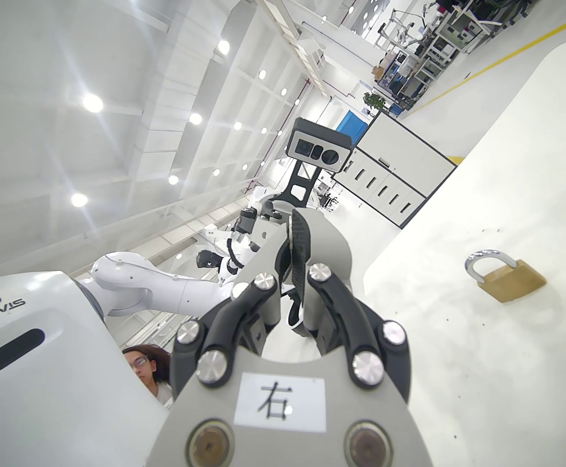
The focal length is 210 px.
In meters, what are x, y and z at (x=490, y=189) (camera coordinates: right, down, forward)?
(0.297, -0.049, 0.301)

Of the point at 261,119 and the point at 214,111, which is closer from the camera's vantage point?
the point at 214,111

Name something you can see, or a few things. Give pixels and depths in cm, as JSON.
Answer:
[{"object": "tabletop", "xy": [487, 353], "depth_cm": 17.8}, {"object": "brass padlock", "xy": [503, 276], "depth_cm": 17.9}]

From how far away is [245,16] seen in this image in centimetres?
340.7

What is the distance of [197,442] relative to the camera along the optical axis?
0.140ft

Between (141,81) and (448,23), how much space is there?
5.100 metres

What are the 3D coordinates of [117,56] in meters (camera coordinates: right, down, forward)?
(-2.233, -2.159, 2.469)

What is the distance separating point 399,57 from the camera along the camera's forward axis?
4473 millimetres

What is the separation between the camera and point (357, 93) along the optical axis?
557.7 centimetres

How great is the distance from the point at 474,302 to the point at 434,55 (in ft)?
19.612

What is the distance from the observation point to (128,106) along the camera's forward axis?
9.717 feet

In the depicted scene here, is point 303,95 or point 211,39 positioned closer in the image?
point 211,39

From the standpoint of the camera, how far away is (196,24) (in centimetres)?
289.9

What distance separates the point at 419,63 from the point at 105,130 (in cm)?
606.7

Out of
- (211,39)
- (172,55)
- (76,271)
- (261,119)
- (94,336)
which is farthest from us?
(261,119)

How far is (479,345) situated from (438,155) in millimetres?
1888

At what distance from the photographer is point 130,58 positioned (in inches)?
102.26

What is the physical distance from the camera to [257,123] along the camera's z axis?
18.333ft
